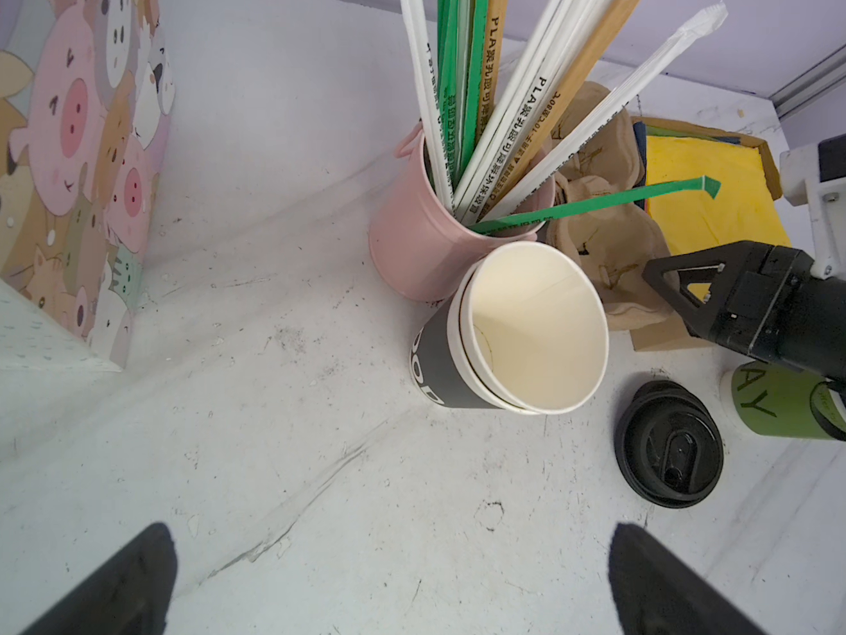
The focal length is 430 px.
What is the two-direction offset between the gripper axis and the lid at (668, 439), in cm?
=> right 22.2 cm; down 16.7 cm
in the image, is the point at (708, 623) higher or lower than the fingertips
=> lower
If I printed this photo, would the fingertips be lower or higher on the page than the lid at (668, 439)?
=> lower
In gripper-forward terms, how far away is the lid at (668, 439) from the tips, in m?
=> approximately 0.209 m
